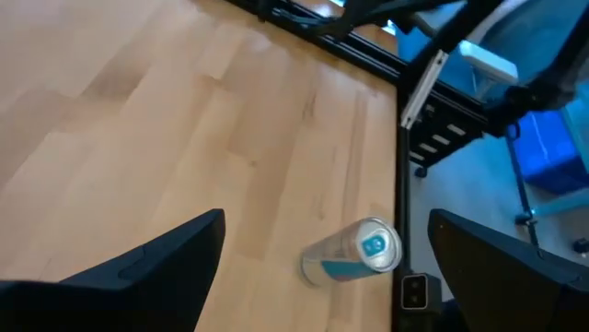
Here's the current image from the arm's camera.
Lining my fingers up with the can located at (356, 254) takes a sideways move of 4.3 centimeters right.
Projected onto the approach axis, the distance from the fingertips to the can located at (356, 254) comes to 13.2 centimeters.
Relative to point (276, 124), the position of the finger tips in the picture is lower.
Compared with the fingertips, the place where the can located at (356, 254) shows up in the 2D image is lower.
